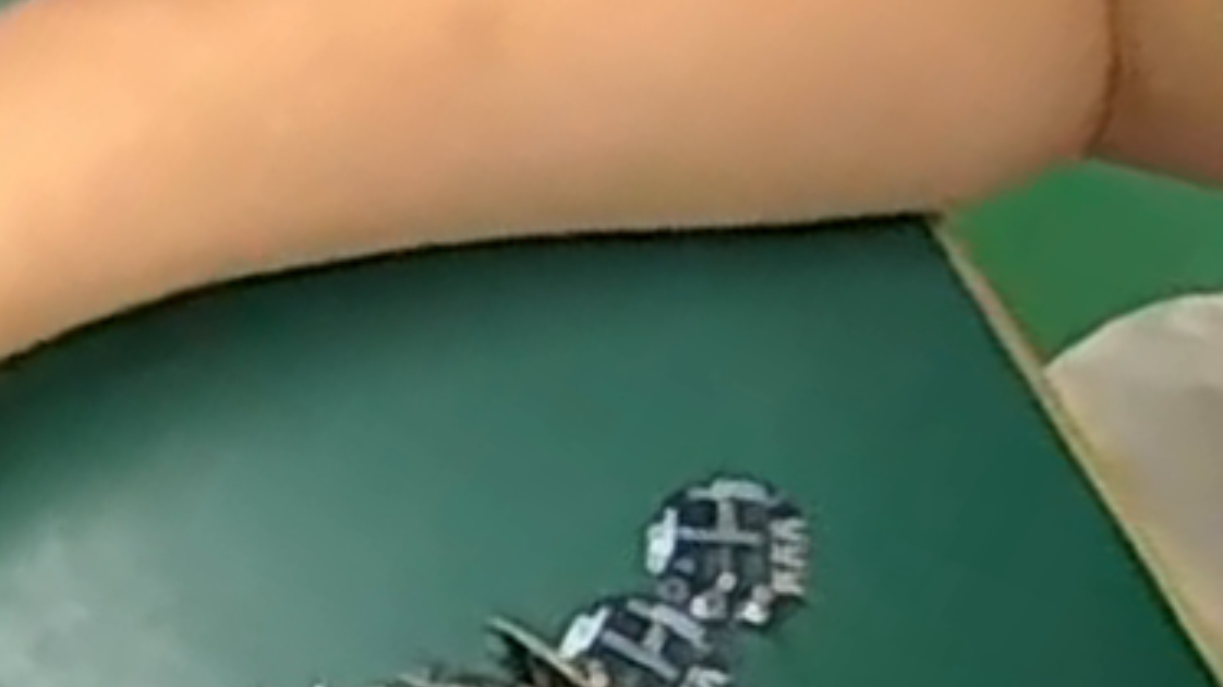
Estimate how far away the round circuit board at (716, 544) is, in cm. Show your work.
Edge pixels: (643, 552), (811, 552)
Physical span: about 2.5 cm
Span in the image = 811 - 643 = 168 px
Focal length: about 2590 px
Distance = focal length * physical span / span in the image = 2590 * 2.5 / 168 = 38.5 cm
